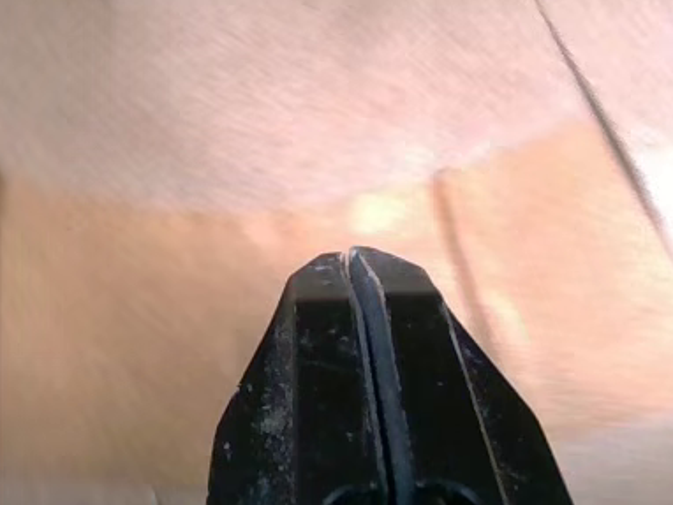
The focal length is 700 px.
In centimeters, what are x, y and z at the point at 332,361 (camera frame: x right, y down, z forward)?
(-0.1, 1.1, 7.2)

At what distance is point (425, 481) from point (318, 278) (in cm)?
3.1

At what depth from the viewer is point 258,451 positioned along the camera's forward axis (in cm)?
6.5

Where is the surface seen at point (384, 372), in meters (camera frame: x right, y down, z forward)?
(0.005, 0.012, 0.072)

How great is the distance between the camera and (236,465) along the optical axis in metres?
0.065

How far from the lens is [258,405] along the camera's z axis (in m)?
0.069

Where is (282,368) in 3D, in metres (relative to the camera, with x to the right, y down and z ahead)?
(-0.006, 0.012, 0.072)

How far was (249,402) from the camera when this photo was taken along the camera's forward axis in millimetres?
70

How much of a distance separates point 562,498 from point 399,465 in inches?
0.57

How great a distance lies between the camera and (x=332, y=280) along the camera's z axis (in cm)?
8.6

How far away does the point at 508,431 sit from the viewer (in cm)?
6.9

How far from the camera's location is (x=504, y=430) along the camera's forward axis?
69mm

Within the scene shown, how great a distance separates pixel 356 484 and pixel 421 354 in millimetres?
17

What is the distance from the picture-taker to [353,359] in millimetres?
73

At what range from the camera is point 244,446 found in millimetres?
66
